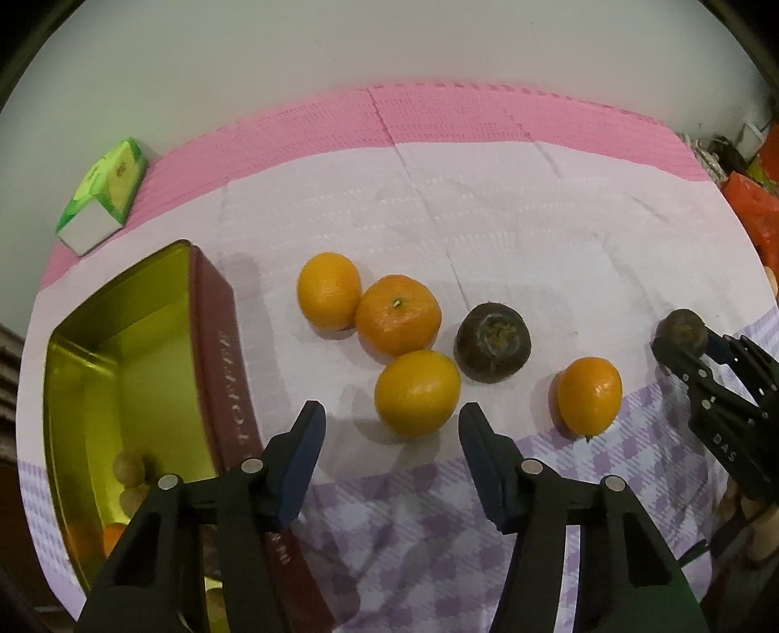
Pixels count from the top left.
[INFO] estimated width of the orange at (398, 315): 38 millimetres
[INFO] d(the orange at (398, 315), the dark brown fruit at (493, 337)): 45 millimetres
